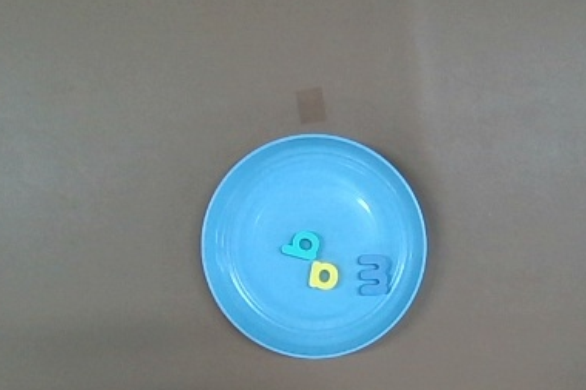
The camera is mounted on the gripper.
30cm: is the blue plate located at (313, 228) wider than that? No
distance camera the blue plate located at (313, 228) 54.4cm
